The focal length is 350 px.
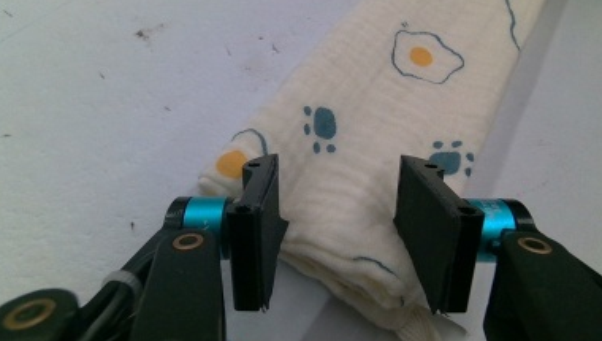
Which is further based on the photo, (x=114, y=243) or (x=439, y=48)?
(x=439, y=48)

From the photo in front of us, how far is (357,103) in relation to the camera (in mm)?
140

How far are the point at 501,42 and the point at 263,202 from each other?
0.544 feet

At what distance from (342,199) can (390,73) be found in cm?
7.7

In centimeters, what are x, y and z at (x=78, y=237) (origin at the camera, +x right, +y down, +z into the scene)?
(-7.1, 2.1, 11.0)

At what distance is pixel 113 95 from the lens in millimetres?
137

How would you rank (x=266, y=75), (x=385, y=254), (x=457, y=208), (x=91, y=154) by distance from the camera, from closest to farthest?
(x=457, y=208) < (x=385, y=254) < (x=91, y=154) < (x=266, y=75)

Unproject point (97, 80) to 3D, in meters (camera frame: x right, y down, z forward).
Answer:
(-0.083, -0.037, 0.140)

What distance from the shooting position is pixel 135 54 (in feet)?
0.486

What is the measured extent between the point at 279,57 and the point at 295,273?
100 millimetres

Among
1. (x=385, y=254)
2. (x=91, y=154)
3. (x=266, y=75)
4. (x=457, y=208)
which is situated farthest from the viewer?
(x=266, y=75)

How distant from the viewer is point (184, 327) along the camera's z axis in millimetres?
50

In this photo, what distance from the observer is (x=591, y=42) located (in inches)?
7.28

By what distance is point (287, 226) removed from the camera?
97 millimetres

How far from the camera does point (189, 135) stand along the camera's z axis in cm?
13.2

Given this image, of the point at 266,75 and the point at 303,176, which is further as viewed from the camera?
the point at 266,75

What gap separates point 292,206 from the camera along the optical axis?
0.101 metres

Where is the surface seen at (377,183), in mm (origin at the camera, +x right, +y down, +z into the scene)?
(25, 4, 113)

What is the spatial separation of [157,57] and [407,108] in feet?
0.357

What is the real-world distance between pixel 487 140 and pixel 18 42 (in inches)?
7.95

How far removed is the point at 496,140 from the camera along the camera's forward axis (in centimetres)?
14.6

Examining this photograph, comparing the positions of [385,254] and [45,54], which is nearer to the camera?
[385,254]

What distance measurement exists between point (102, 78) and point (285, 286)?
111mm
